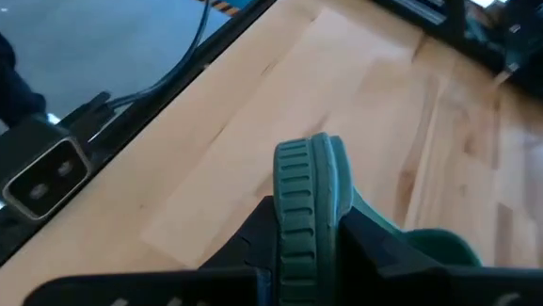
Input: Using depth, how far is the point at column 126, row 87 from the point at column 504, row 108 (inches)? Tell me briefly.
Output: 46.3 inches
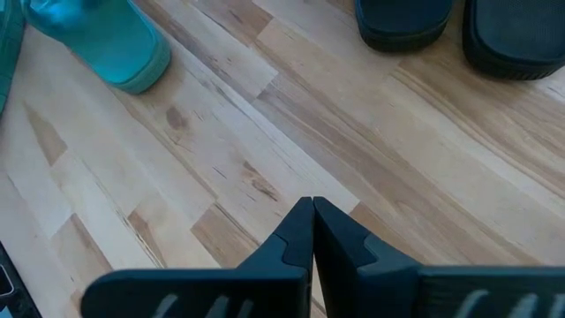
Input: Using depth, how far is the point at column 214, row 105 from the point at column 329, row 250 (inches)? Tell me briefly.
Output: 10.0 inches
